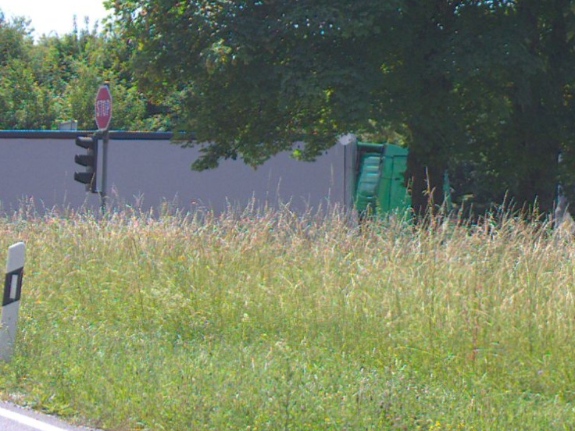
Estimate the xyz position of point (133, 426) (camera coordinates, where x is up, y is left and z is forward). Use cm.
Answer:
(-126, 92, 1604)

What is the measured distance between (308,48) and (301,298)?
1444 cm

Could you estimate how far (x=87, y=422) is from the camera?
16.4m

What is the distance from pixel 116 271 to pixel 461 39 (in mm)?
12375

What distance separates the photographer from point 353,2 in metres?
37.5

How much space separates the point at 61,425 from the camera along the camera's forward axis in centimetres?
1587

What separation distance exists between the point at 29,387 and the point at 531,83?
27575mm

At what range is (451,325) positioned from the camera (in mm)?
20067

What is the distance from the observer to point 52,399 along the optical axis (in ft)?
57.4

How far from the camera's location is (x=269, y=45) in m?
37.7

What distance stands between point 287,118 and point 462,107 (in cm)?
610

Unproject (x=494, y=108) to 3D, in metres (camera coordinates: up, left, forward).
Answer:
(1.62, -3.14, 40.82)

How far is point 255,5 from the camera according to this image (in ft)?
124

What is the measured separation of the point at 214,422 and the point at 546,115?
25.1 meters

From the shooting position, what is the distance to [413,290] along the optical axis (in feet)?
67.4

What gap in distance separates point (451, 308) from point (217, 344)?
3.63m

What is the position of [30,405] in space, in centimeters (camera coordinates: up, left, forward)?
(-124, 168, 1750)

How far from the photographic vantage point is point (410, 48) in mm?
38744
